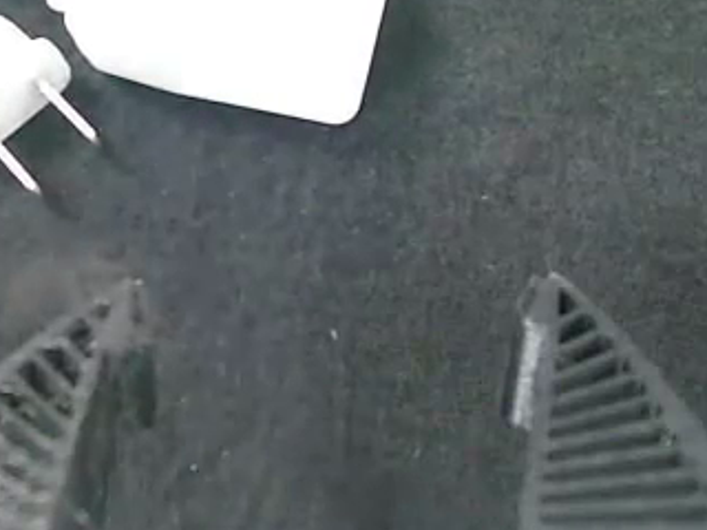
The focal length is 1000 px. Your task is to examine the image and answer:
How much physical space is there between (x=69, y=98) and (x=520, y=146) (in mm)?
79

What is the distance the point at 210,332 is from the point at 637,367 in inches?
2.75

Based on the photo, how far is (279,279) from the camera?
0.167 metres

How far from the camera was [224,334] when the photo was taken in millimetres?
166

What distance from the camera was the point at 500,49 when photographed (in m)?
0.175

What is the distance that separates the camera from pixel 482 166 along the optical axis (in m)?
0.171

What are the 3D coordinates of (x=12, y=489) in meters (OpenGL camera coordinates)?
(-0.031, -0.021, -0.091)

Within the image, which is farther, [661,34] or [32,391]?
[661,34]

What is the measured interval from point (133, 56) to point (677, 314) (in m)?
0.097

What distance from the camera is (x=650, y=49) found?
0.175 m

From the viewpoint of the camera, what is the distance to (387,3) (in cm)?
17.7

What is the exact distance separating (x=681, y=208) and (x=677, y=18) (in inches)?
1.31

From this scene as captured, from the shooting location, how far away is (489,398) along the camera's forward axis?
164 mm

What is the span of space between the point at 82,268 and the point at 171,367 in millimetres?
23

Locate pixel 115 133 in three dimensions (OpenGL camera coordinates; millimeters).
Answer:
(-42, 23, -172)

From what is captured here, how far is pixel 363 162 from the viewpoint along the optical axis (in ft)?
0.562

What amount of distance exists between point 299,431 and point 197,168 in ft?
0.156

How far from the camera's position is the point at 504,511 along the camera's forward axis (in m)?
0.160

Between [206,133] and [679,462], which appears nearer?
[679,462]

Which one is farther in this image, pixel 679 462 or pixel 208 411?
pixel 208 411

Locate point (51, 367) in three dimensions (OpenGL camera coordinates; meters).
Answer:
(-0.033, -0.012, -0.110)
